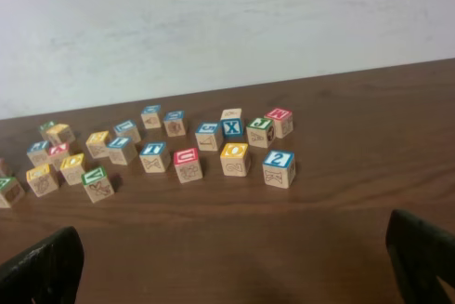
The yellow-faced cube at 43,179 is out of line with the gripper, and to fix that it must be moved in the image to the right.
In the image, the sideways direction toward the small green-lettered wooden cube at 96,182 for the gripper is left.
